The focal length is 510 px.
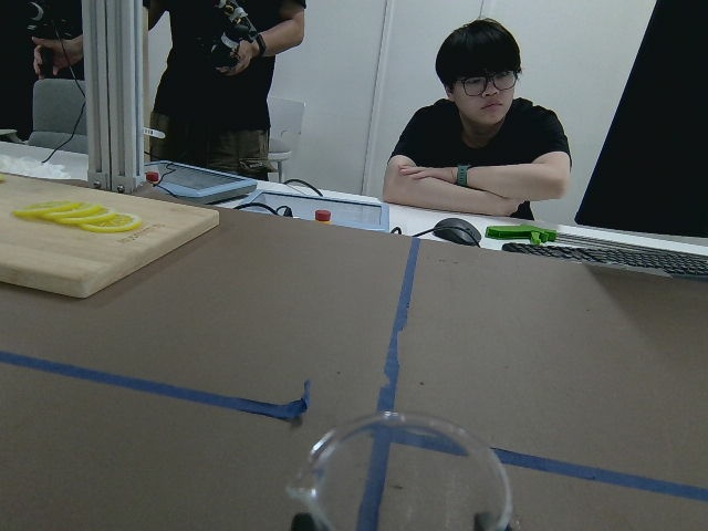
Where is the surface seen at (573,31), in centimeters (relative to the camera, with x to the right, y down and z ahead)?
(96.1, -102.3, 224.7)

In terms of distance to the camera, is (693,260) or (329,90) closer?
(693,260)

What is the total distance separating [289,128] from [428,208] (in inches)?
49.30

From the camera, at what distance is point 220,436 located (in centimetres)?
26.7

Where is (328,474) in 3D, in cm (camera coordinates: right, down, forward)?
(-1.3, 10.2, 24.8)

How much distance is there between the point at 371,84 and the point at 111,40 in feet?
6.41

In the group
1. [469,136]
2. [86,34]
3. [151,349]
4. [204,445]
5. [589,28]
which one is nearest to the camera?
[204,445]

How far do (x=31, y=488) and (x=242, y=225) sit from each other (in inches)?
16.77

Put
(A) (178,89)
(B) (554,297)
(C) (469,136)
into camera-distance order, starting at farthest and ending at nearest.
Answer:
(A) (178,89)
(C) (469,136)
(B) (554,297)

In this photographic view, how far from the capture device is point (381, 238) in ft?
2.10

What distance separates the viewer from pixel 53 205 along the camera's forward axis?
0.51 m

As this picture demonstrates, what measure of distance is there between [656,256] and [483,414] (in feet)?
2.99

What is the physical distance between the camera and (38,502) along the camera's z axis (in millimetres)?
214

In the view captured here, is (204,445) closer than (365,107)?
Yes

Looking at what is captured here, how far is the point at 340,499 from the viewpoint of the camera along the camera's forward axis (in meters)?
0.23

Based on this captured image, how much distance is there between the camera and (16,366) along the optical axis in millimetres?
301

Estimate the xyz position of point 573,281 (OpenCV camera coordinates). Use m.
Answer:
(0.243, 0.020, 0.570)

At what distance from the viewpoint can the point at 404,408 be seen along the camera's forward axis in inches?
12.08

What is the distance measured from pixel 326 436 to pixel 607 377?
0.746 feet

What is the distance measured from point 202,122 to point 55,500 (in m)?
1.57

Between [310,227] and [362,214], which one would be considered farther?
[362,214]

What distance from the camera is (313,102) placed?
2501 mm

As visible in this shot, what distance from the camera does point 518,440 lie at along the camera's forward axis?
0.960ft
